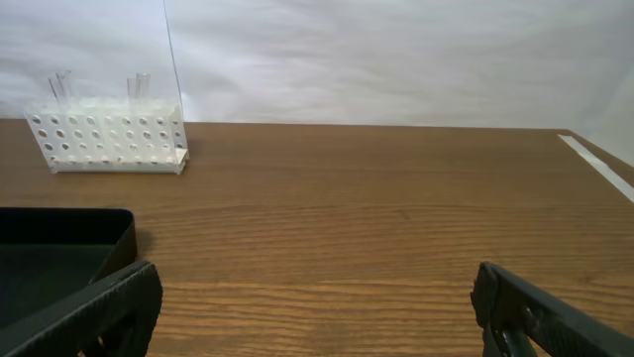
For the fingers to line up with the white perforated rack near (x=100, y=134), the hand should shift 29 centimetres to the left.
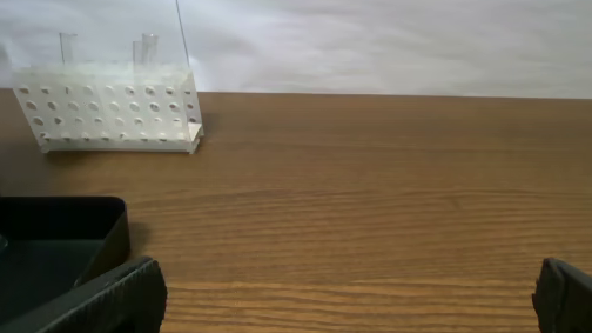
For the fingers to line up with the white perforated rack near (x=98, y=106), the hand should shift 29 centimetres to the left.
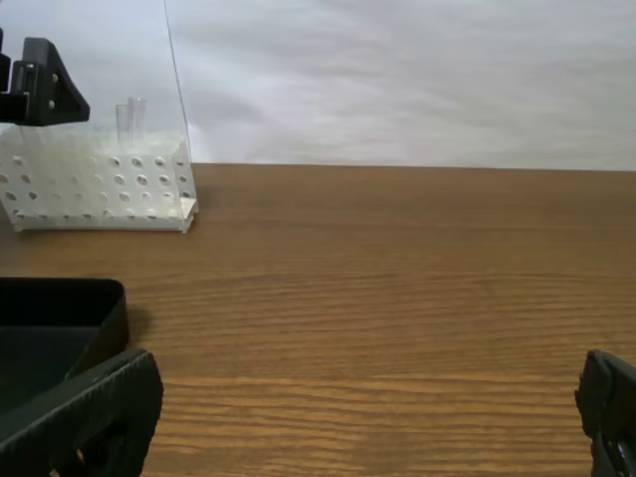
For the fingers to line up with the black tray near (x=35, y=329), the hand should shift 26 centimetres to the left.
